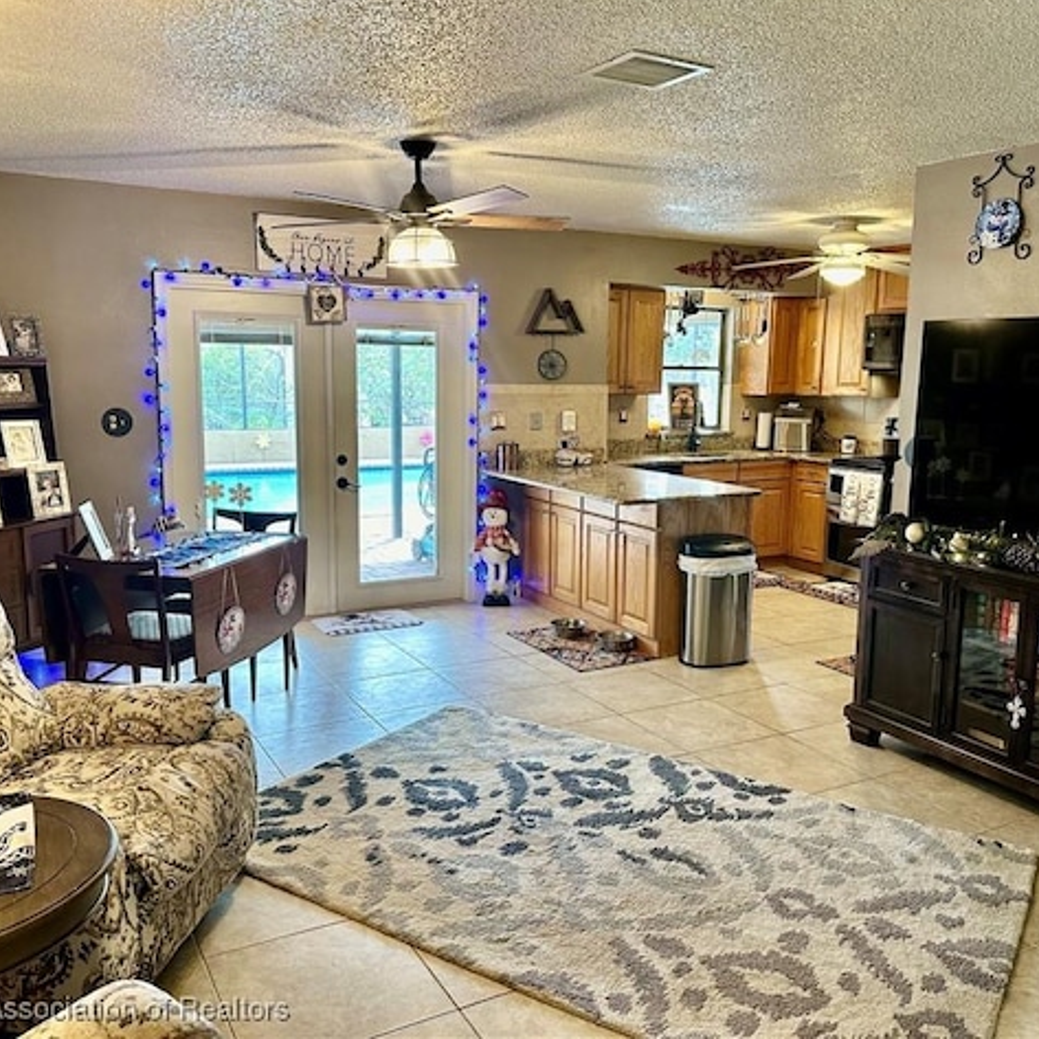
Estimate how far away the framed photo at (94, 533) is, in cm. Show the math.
Edge pixels: (82, 501), (108, 560)
True span ≈ 28.5 cm
Span in the image = √((108 − 82)² + (560 − 501)²) = 64 px
Focal length ≈ 930 px
Depth = focal length × true span / span in the image = 930 × 28.5 / 64 = 414.1 cm
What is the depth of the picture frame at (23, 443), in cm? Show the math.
Edge pixels: (22, 419), (22, 468)
True span ≈ 25.6 cm
Span in the image = 468 − 419 = 49 px
Depth = focal length × true span / span in the image = 930 × 25.6 / 49 = 485.9 cm
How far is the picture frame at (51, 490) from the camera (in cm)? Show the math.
Edge pixels: (44, 462), (53, 517)
True span ≈ 29.6 cm
Span in the image = √((53 − 44)² + (517 − 462)²) = 56 px
Depth = focal length × true span / span in the image = 930 × 29.6 / 56 = 491.6 cm
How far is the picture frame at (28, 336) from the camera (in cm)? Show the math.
Edge pixels: (26, 315), (26, 357)
True span ≈ 22.2 cm
Span in the image = 357 − 315 = 42 px
Depth = focal length × true span / span in the image = 930 × 22.2 / 42 = 491.6 cm
